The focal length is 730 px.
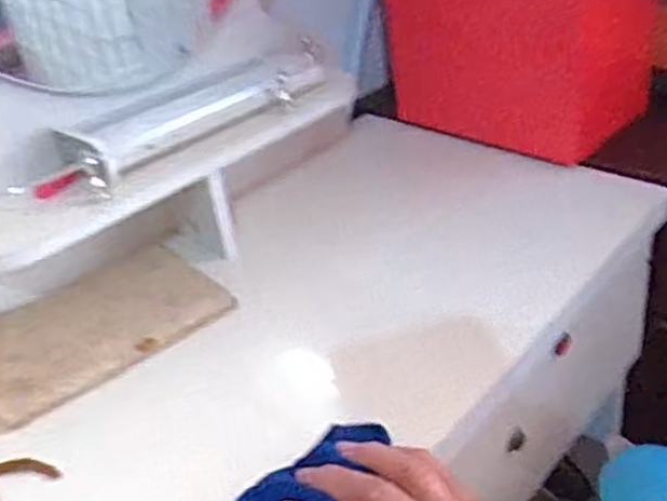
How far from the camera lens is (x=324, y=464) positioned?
1.374 feet

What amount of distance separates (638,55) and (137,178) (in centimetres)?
49.1

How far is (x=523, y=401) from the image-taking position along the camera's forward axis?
55.8cm

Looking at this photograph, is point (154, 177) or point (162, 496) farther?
point (154, 177)

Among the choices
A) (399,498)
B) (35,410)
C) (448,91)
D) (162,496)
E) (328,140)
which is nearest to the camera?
(399,498)

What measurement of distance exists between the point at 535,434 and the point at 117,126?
41.7cm

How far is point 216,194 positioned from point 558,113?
13.48 inches

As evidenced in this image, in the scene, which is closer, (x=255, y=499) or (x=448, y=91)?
(x=255, y=499)

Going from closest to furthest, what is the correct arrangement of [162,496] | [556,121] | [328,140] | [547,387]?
[162,496] < [547,387] < [556,121] < [328,140]

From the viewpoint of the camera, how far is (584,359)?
2.046 feet

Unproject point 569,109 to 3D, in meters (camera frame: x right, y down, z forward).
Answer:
(0.231, -0.138, 0.698)

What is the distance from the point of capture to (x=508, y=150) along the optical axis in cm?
76.2

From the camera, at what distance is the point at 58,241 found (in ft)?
1.84

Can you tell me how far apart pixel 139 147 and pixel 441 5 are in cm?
36.1

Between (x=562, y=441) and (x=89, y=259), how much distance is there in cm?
44.1

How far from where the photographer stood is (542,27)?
27.42 inches

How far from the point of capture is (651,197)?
0.65 meters

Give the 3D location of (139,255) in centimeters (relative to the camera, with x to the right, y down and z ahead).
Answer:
(-17.1, 0.4, 67.4)

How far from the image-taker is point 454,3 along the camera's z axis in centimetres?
75.0

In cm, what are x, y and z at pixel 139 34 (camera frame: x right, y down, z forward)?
(-30.7, -34.7, 120.3)

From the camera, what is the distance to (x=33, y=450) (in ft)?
1.63

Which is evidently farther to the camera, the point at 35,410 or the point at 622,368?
the point at 622,368

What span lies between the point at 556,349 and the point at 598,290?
6.1 centimetres
